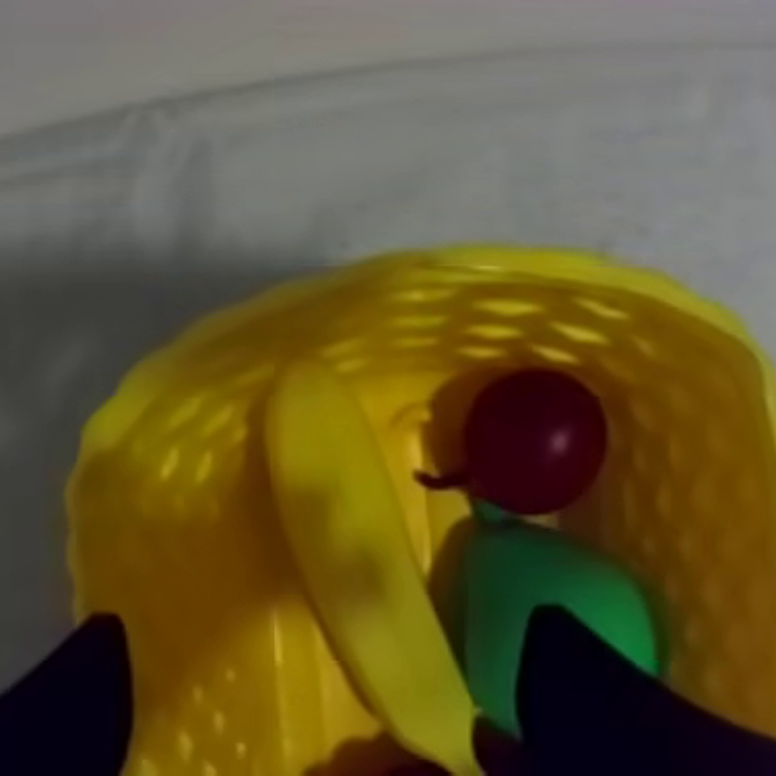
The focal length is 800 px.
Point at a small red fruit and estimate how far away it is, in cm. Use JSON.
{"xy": [535, 438], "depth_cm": 26.5}
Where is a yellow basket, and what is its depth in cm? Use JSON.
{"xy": [172, 537], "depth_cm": 23.3}
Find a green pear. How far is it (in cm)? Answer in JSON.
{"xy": [552, 568], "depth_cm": 25.4}
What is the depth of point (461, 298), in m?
0.22
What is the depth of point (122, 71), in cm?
29.7
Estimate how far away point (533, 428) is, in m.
0.27
